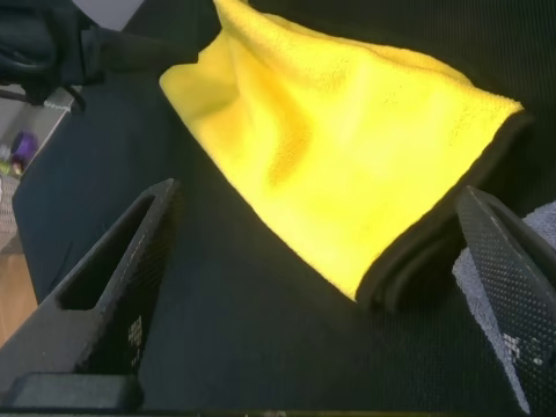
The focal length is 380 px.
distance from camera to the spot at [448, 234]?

Close to 176mm.

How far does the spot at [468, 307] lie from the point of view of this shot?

About 178mm.

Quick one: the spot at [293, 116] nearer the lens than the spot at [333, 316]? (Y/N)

N.

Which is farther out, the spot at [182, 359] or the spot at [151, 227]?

The spot at [182, 359], I'd say.

